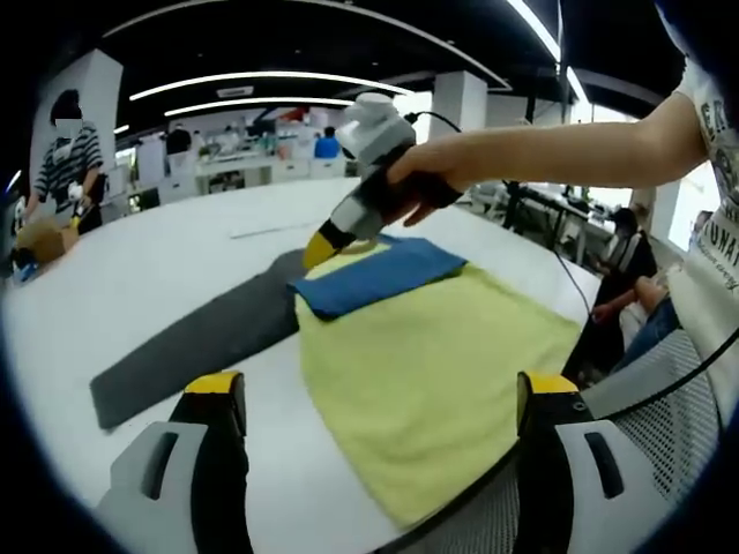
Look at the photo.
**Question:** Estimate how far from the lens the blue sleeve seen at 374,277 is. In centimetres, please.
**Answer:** 37.0

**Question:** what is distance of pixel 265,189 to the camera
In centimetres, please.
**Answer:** 90.2

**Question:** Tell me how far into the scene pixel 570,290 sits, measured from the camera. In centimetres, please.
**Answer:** 40.0

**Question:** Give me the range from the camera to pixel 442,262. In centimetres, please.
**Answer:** 43.0

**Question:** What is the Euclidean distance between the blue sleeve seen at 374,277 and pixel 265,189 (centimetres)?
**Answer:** 79.2

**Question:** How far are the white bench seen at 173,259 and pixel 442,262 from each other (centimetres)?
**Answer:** 54.0

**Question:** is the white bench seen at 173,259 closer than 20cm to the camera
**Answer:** No.

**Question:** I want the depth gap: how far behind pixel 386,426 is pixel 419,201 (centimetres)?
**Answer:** 7.6

